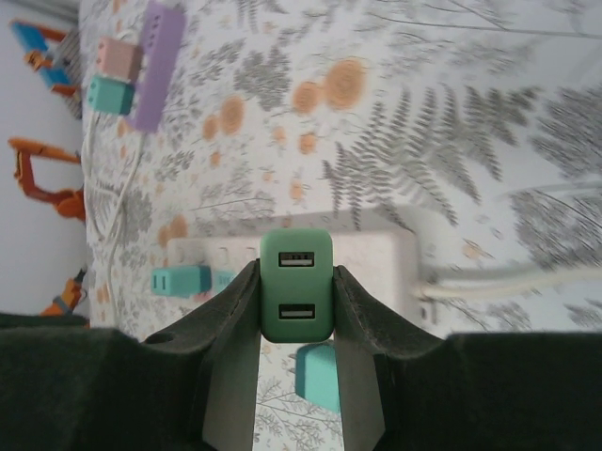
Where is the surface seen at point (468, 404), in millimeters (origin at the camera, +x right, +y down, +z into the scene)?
(14, 15, 31)

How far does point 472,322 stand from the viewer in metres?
0.230

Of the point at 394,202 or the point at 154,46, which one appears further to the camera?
the point at 154,46

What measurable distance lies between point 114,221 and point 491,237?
0.554 m

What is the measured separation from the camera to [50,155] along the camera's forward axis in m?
0.748

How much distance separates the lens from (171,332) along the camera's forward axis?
0.258 ft

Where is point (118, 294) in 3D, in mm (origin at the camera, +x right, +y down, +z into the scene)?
(-313, 120, 624)

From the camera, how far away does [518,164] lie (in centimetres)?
21.0

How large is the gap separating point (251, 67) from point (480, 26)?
0.220m

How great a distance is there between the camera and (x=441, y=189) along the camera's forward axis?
242 mm

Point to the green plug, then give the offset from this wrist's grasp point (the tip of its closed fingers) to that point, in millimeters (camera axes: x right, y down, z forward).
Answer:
(296,299), offset (0, 7, -22)

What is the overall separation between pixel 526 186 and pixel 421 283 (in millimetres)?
86

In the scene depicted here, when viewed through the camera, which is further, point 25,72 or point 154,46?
point 25,72

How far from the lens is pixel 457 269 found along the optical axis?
0.236 meters

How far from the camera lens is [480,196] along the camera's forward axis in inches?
8.87

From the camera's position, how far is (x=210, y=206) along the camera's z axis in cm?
42.5

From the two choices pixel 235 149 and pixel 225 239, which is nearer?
pixel 225 239

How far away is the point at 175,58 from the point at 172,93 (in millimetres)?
43
